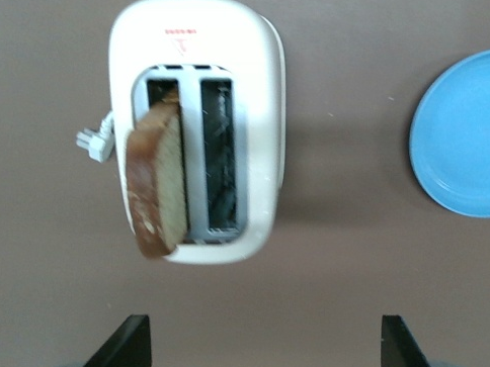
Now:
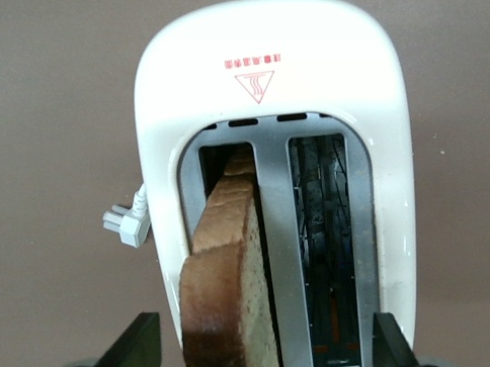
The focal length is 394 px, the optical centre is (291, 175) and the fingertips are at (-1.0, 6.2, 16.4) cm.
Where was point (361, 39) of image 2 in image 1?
[245, 26]
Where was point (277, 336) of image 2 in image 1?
[187, 202]
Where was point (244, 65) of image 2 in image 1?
[176, 33]
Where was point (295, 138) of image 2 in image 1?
[204, 80]
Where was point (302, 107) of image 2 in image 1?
[208, 62]
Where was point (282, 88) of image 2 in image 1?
[197, 48]
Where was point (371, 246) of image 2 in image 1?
[244, 147]
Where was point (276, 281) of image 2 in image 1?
[188, 167]
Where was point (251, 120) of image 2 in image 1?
[178, 66]
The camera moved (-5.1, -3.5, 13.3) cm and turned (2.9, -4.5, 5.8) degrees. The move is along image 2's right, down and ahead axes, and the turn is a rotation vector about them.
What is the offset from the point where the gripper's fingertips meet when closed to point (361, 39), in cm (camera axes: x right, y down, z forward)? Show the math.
Match in image 1: (245, 26)
Lens distortion: small
Corrected for the turn = (245, 26) rotated by (-2.9, 4.5, -5.8) degrees = (263, 53)
Parallax in x = 263 − 361 = -98 px
Pixels from centre = 263 − 291 = -28 px
Depth = (focal length × move right − pixels from centre × move ahead) / parallax = (394 × (-5.1) − (-28) × 13.3) / (-98) = (-2009.4 − (-372.4)) / (-98) = -1637 / (-98) = 16.7 cm
Right of the camera = (x − centre x) × depth / focal length = (361 − 291) × 16.7 / 394 = 3.0 cm
Down from the camera = (y − centre y) × depth / focal length = (39 − 175) × 16.7 / 394 = -5.8 cm
From the fingertips = (right, down, depth) − fingertips = (3.0, -5.8, 16.7) − (-1.0, 6.2, 16.4) = (4.0, -12.0, 0.3) cm
If I closed now, would that point be between the fingertips? no
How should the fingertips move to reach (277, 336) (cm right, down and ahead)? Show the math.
Match in image 1: (187, 202)
Lens distortion: small
Corrected for the turn = (187, 202) rotated by (-2.9, 4.5, -5.8) degrees = (223, 230)
Parallax in y = 230 − 336 = -106 px
Pixels from centre = 230 − 175 = 55 px
Depth = (focal length × move down − pixels from centre × move ahead) / parallax = (394 × (-3.5) − 55 × 13.3) / (-106) = (-1379 − 731.5) / (-106) = -2110.5 / (-106) = 19.9 cm
Right of the camera = (x − centre x) × depth / focal length = (277 − 291) × 19.9 / 394 = -0.7 cm
Down from the camera = (y − centre y) × depth / focal length = (336 − 175) × 19.9 / 394 = 8.1 cm
From the fingertips = (right, down, depth) − fingertips = (-0.7, 8.1, 19.9) − (-1.0, 6.2, 16.4) = (0.3, 1.9, 3.5) cm
If I closed now, would that point be between the fingertips? no
